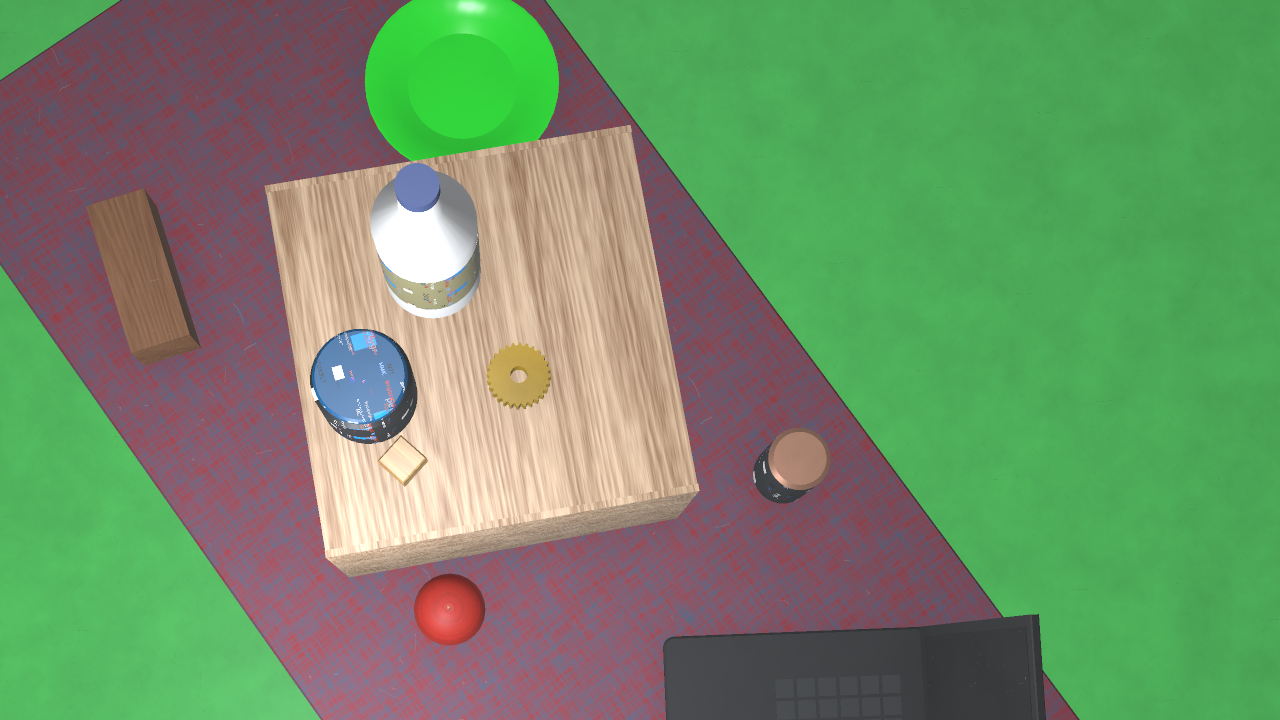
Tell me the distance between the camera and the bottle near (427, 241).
1.60 meters.

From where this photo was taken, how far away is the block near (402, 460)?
1.78 meters.

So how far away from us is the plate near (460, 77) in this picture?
2.11 meters.

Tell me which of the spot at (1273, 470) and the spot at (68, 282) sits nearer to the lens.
The spot at (68, 282).

